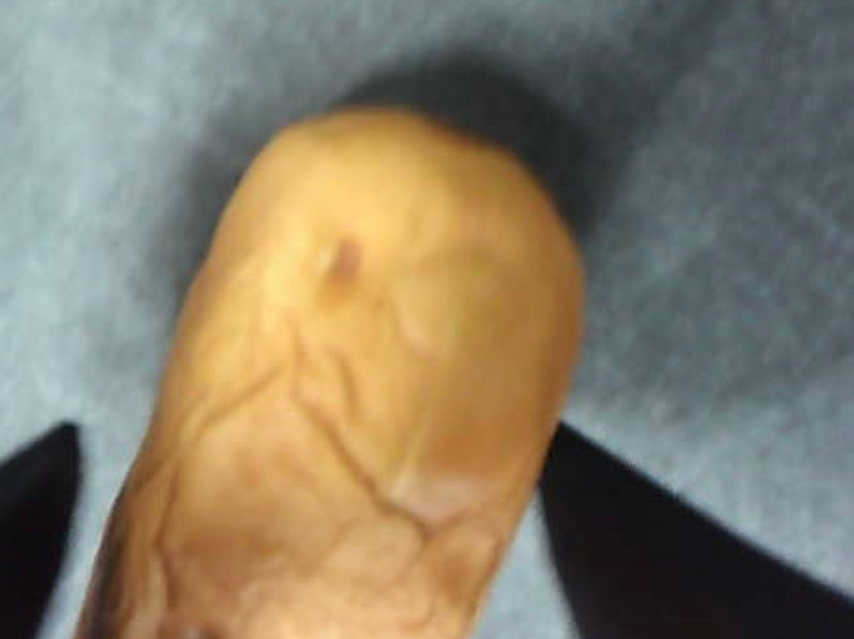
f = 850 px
Find the depth of the potato seen at column 347, row 453. Measure in mm. Just the number. -> 96
Where is the potato seen at column 347, row 453 left-right relative to the gripper fingers, and how far? Measure in mm. -> right: 4
